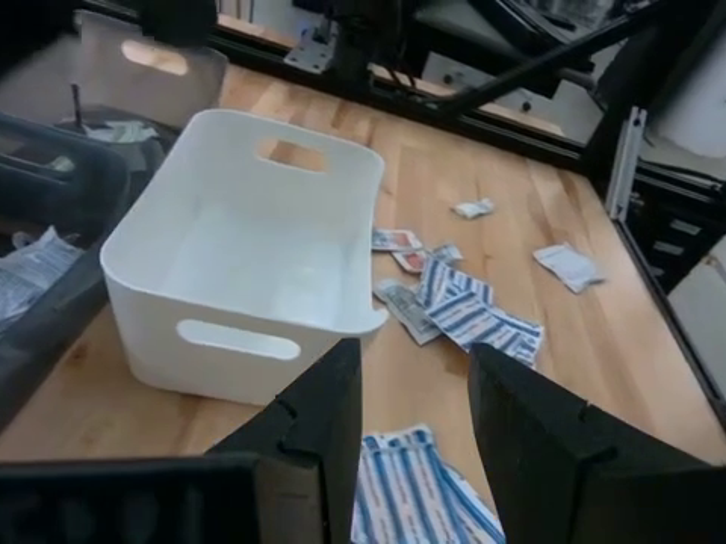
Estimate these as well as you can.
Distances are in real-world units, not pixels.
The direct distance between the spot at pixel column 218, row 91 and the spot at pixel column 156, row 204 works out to 20 cm.
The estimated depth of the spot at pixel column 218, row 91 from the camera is 44 cm.
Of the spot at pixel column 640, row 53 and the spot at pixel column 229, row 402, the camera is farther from the spot at pixel column 640, row 53.
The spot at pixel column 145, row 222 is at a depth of 27 cm.
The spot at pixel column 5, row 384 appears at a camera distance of 23 cm.
